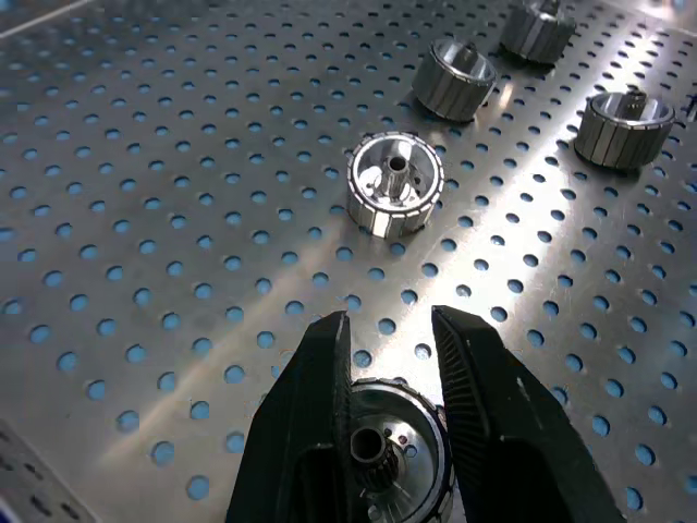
Q1. How far is pixel [673, 239] from where the picture was taken?
A1. ~7.7 inches

Q2. How far is pixel [137, 452] from where the picture was taken?
A2. ~5.1 inches

Q3. How far is pixel [155, 413] from where the picture was taken?
A3. ~5.4 inches

Q4. How far is pixel [614, 471] from where the picture was taken?
A4. ~5.5 inches

Q5. How far is pixel [537, 190] from where the picture was taken?
A5. ~8.0 inches

Q6. How far is pixel [141, 447] from where the picture was taken?
A6. ~5.2 inches

